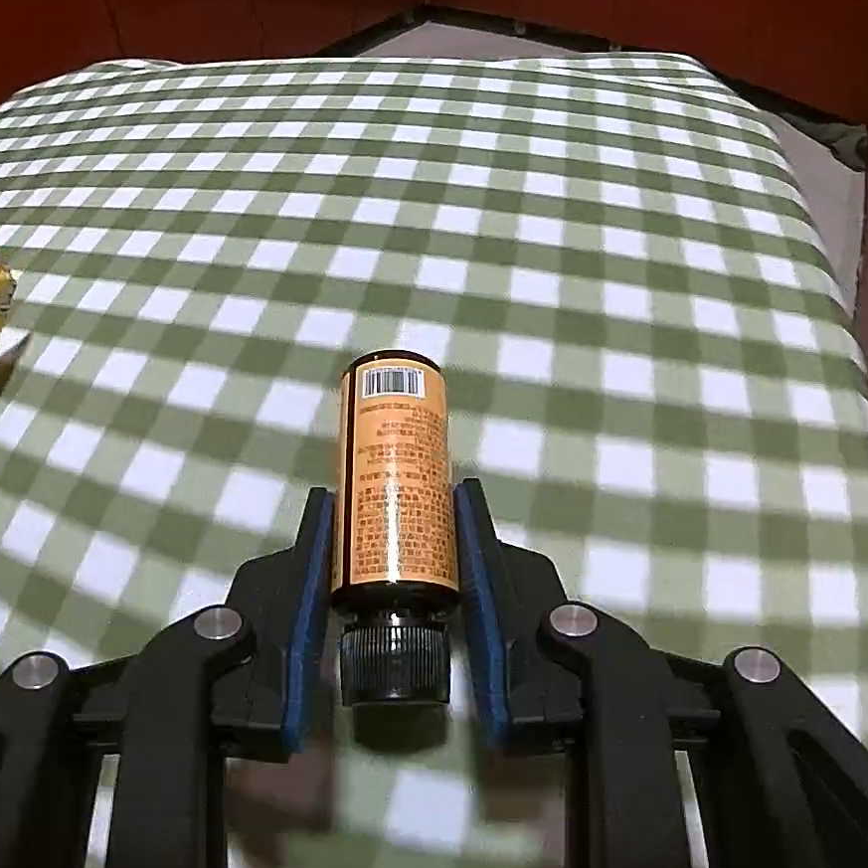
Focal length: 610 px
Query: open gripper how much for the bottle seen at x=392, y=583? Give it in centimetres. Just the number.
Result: 2.1
